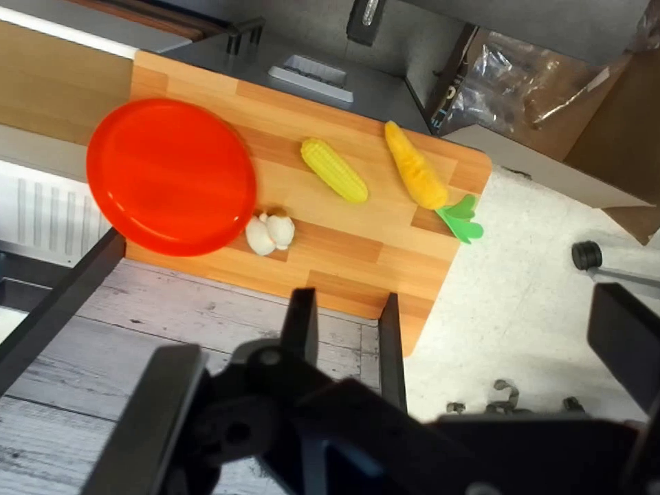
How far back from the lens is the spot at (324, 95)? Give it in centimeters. Depth: 62.1 centimeters.
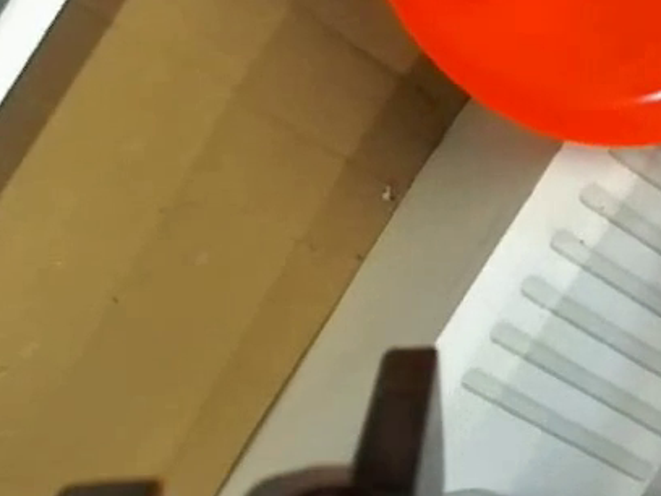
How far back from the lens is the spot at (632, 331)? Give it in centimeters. Depth: 40.4 centimeters.
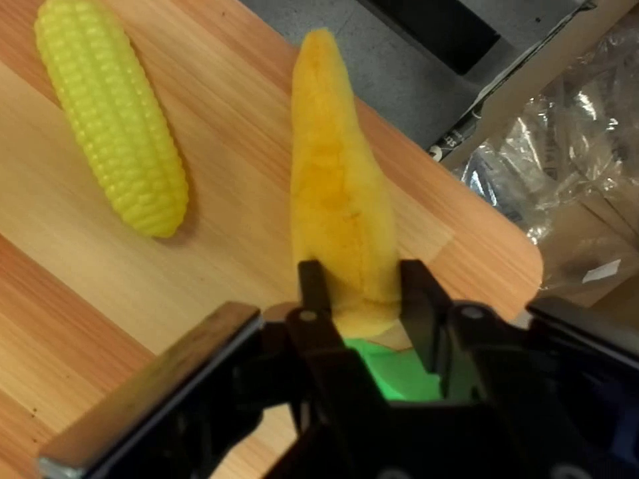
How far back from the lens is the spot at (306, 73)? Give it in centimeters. Depth: 17.3 centimeters.
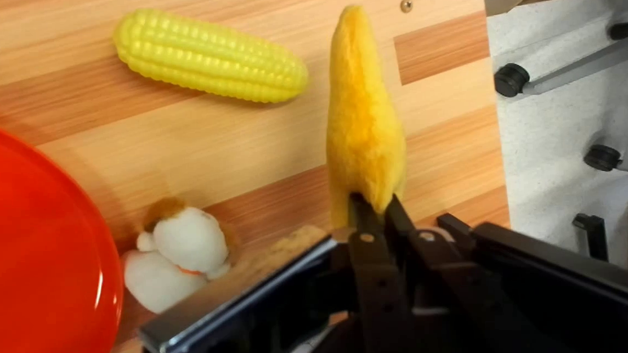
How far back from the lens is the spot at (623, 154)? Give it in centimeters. Depth: 106.1 centimeters.
